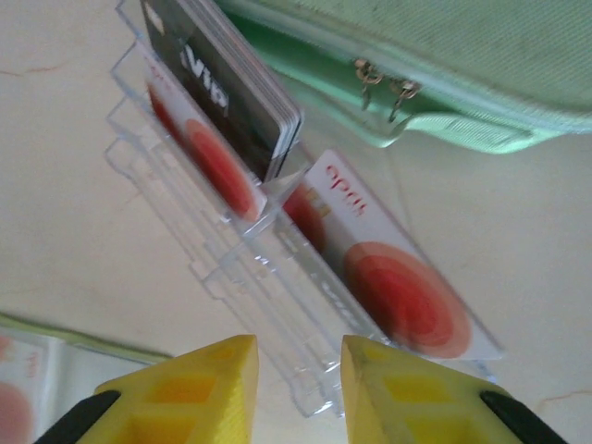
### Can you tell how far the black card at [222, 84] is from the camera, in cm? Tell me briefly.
It's about 12.7 centimeters away.

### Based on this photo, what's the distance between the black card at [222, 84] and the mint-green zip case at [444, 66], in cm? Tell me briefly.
Close to 8.2 centimeters.

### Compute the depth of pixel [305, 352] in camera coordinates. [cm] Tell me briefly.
23.2 centimeters from the camera.

